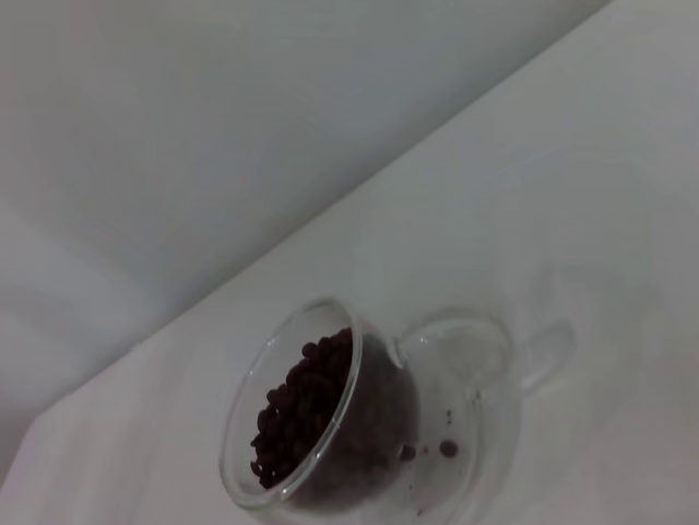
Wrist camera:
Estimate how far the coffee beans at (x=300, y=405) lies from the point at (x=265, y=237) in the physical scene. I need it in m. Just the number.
0.292
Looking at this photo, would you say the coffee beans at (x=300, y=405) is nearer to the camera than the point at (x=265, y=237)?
yes
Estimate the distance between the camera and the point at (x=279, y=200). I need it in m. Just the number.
0.482
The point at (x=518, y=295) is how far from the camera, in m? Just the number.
0.267
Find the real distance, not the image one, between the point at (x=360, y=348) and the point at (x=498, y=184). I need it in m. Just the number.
0.159
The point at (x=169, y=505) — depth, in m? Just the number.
0.365
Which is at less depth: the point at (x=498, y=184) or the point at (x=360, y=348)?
point at (x=360, y=348)
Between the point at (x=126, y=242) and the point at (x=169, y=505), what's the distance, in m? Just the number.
0.223
